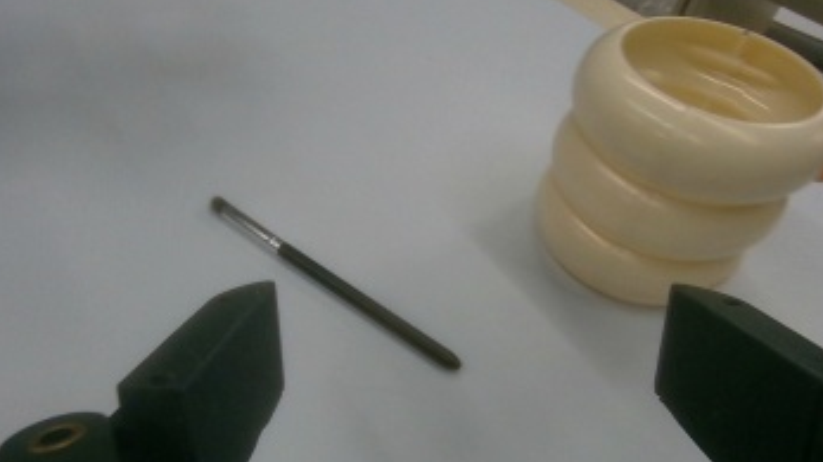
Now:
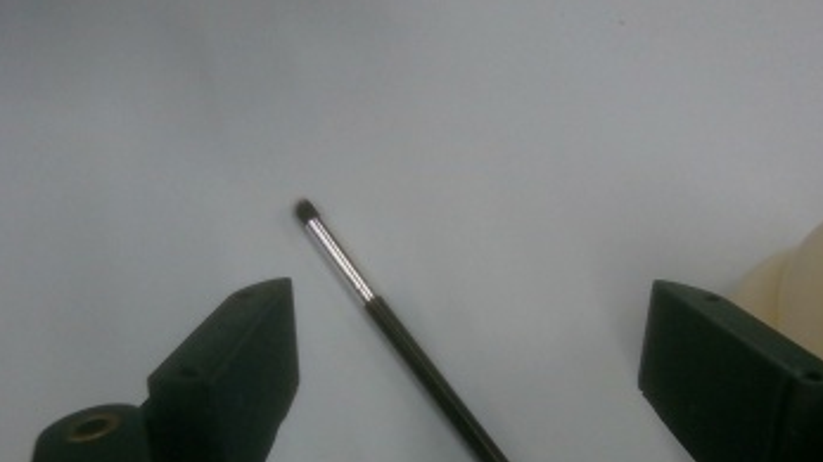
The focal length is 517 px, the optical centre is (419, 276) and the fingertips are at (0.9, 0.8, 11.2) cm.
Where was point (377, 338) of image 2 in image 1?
[293, 272]
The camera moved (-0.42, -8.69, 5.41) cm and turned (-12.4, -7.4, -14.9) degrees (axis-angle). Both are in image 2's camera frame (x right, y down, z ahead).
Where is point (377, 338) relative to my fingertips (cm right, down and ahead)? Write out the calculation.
Match in image 1: (293, 272)
Lens distortion: small
Corrected for the turn = (293, 272) rotated by (12.4, 7.4, 14.9) degrees = (379, 136)
Parallax in y = 136 − 338 = -202 px
Pixels from centre = 136 − 276 = -140 px
Depth = (focal length × move down − pixels from centre × move ahead) / parallax = (517 × (-8.69) − (-140) × 5.41) / (-202) = (-4492.73 − (-757.4)) / (-202) = -3735.33 / (-202) = 18.5 cm
Right of the camera = (x − centre x) × depth / focal length = (377 − 419) × 18.5 / 517 = -1.5 cm
Down from the camera = (y − centre y) × depth / focal length = (338 − 276) × 18.5 / 517 = 2.2 cm
From the fingertips = (right, down, depth) − fingertips = (-1.5, 2.2, 18.5) − (0.9, 0.8, 11.2) = (-2.4, 1.4, 7.3) cm
Between the fingers? no
